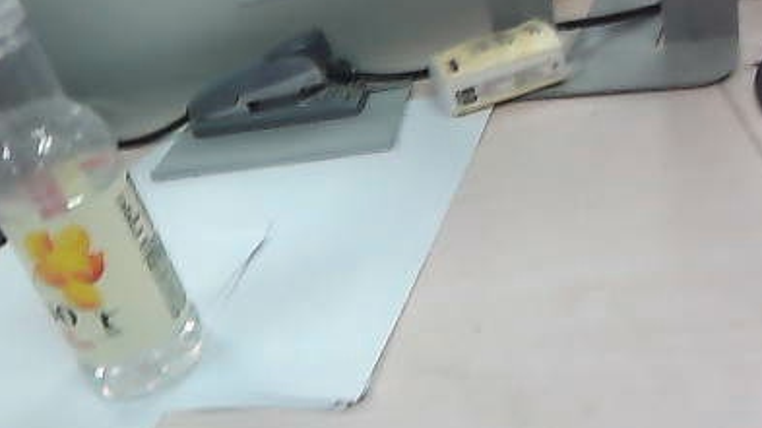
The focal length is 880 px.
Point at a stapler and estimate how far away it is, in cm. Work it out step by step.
Position in the image: (295, 86)
Endpoints: (201, 93), (352, 70)
Span in the image = √((352 − 201)² + (93 − 70)²) = 153 px
Actual span ≈ 11.3 cm
Depth = focal length × actual span ÷ span in the image = 880 × 11.3 ÷ 153 = 65.0 cm
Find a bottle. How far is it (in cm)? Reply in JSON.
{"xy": [55, 183], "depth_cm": 37.2}
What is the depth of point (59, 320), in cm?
41.6
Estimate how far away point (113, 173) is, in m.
0.387
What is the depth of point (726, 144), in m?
0.462
